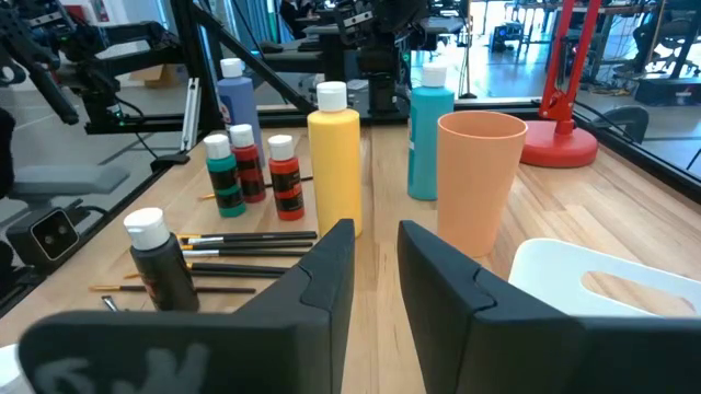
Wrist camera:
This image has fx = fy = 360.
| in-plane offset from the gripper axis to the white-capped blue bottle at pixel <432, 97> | right: 8 centimetres, up: 2 centimetres |
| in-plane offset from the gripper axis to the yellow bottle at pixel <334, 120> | left: 2 centimetres, up: 1 centimetre |
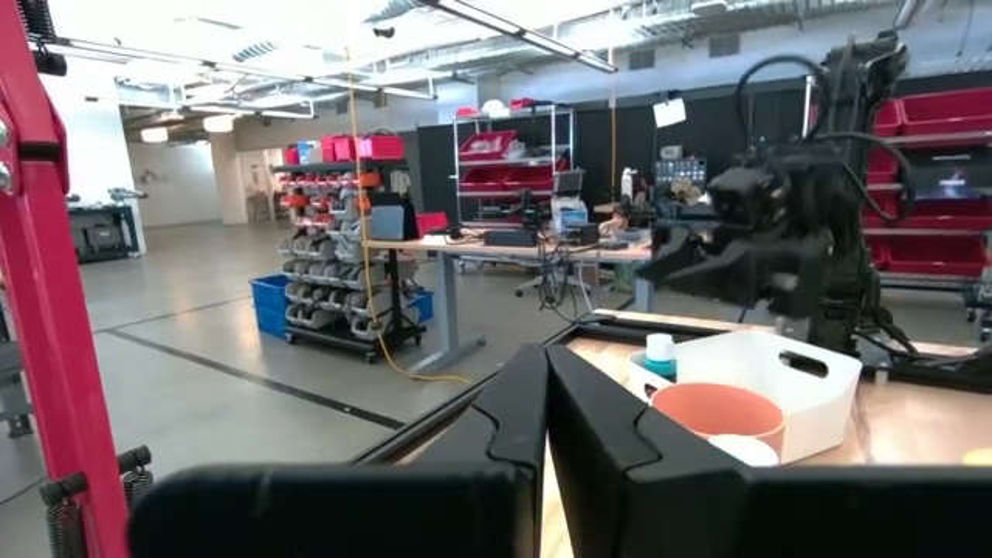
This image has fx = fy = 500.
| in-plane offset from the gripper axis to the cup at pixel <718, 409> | right: 13 centimetres, down: 14 centimetres |
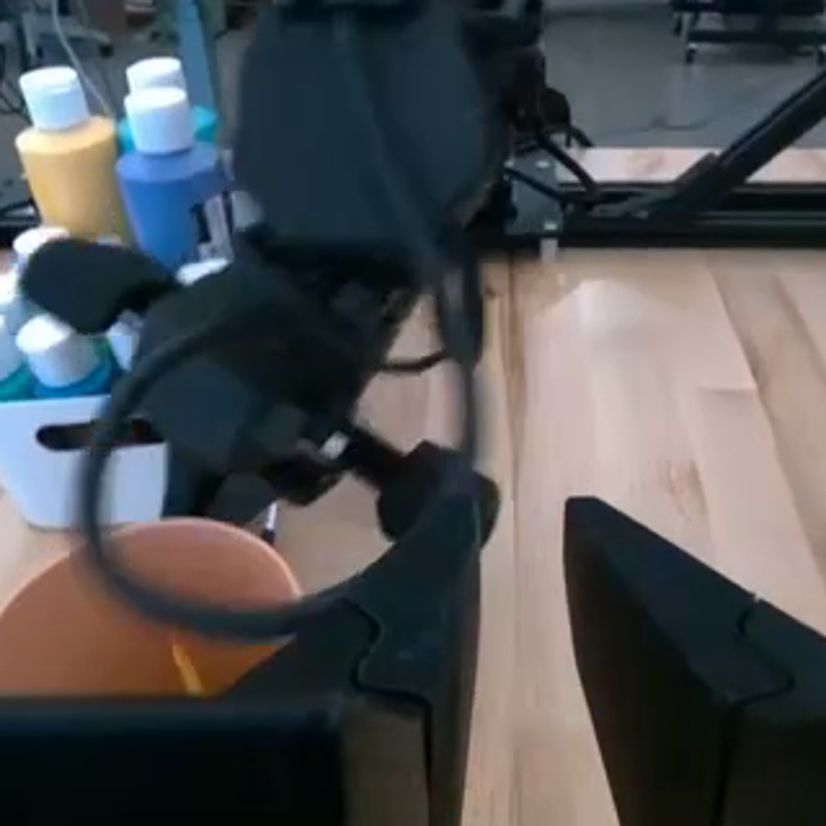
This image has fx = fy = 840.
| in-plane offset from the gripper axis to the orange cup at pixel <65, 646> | left: 11 centimetres, down: 7 centimetres |
